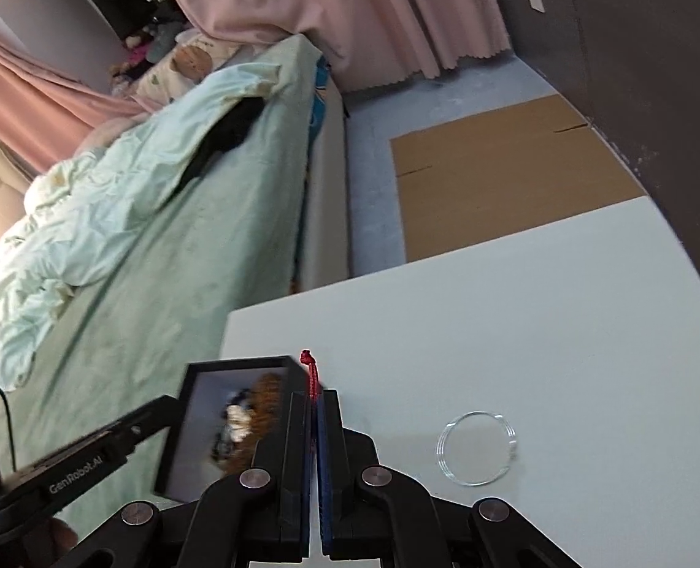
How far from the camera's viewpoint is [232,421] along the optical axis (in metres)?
0.27

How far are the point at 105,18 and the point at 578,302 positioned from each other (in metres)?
2.43

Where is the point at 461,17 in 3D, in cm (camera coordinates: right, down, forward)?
(47.4, -107.0, 119.6)

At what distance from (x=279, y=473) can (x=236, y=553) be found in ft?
0.09

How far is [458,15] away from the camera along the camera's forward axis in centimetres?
118.8

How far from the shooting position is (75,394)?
44.6 centimetres

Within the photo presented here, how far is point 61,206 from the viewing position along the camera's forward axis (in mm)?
1026

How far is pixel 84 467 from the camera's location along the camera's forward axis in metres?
0.12

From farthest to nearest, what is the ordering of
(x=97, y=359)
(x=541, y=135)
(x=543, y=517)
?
(x=541, y=135) > (x=97, y=359) > (x=543, y=517)

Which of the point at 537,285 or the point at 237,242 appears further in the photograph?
the point at 237,242

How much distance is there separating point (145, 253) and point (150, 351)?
251mm

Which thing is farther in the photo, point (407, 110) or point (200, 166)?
point (407, 110)

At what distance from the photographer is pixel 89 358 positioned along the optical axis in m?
0.48

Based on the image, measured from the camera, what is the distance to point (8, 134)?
1.39m

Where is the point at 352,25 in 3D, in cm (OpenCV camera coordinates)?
(3.9, -103.0, 125.1)

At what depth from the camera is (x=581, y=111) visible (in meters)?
0.97

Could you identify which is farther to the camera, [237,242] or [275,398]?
[237,242]

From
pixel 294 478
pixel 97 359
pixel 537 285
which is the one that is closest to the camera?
pixel 294 478

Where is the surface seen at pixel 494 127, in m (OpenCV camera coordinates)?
(0.491, -0.523, 1.121)

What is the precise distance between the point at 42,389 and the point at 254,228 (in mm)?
511

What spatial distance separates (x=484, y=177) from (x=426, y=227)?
0.24m

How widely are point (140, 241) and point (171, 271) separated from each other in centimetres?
18.3

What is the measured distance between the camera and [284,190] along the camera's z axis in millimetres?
647
